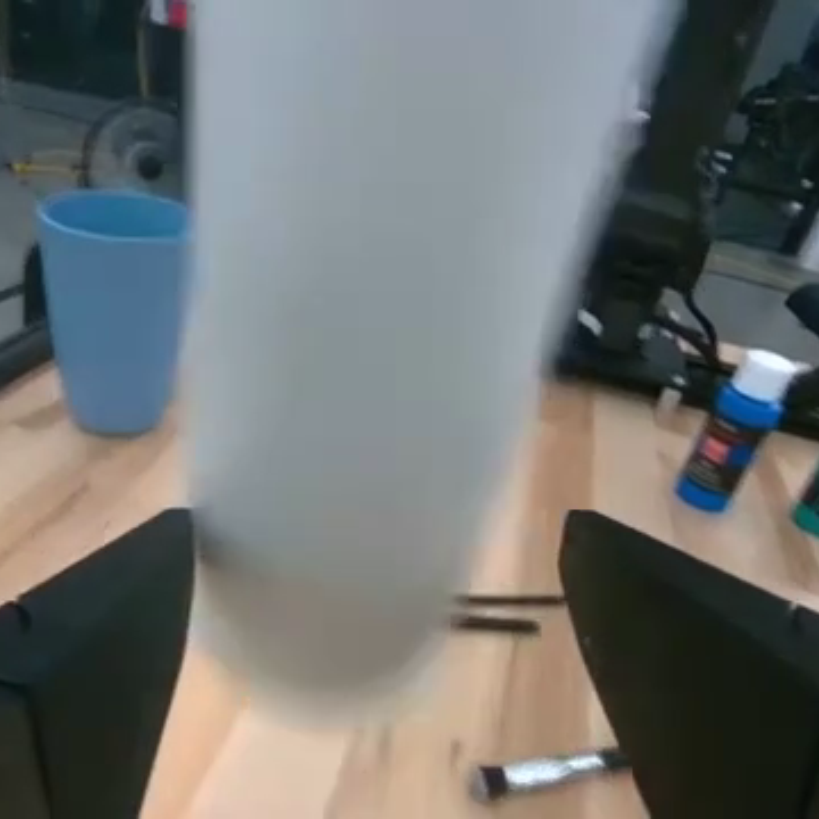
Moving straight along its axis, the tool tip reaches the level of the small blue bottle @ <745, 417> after 305 millimeters.
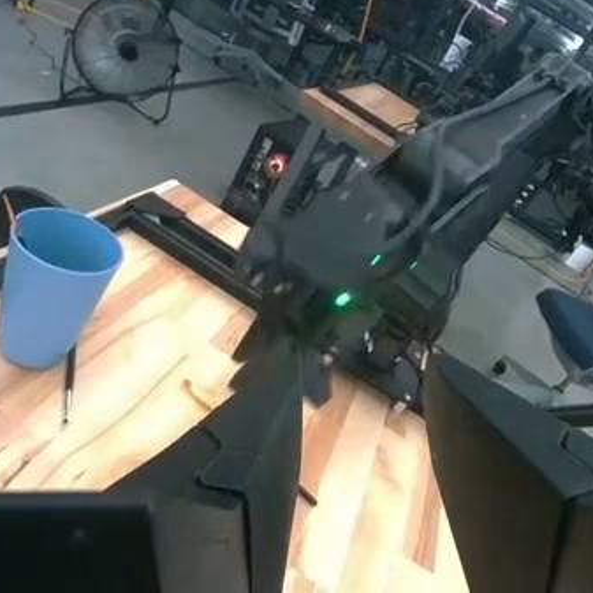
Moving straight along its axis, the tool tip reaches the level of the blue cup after 299 millimeters.
